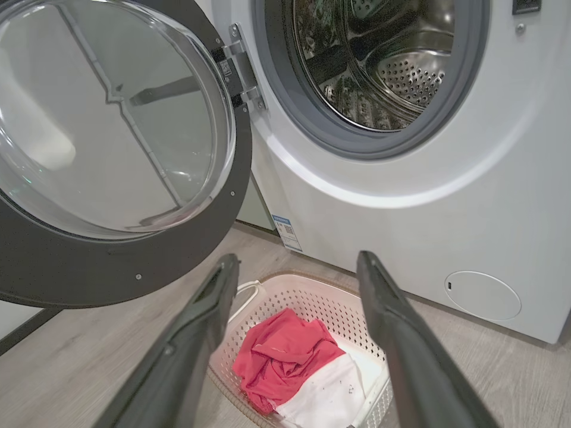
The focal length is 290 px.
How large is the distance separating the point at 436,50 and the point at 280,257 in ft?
2.038

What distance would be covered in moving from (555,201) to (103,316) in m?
1.041

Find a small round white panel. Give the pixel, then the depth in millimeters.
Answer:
(483,295), 457 millimeters

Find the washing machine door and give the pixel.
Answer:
(94, 262)

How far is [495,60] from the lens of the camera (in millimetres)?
283

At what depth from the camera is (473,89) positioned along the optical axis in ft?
1.030

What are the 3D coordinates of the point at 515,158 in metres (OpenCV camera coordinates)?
(0.251, -0.061, 0.307)

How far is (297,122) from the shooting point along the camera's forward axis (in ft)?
1.704

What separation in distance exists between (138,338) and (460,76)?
84.5 cm

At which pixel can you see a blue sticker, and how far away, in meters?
(286, 232), 0.774 meters

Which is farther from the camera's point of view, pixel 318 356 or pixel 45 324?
pixel 45 324

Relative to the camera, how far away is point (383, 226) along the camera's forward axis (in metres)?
0.514

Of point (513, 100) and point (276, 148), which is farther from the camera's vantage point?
point (276, 148)

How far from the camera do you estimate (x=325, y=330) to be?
0.569m

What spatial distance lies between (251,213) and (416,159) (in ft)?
1.728

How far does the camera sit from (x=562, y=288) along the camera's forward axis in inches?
14.16

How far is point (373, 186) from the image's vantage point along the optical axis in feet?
1.633

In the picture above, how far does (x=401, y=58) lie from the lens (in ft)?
2.120

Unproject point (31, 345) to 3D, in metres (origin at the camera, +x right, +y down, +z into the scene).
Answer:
(-0.745, 0.384, 0.850)

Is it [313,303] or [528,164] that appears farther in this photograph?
[313,303]
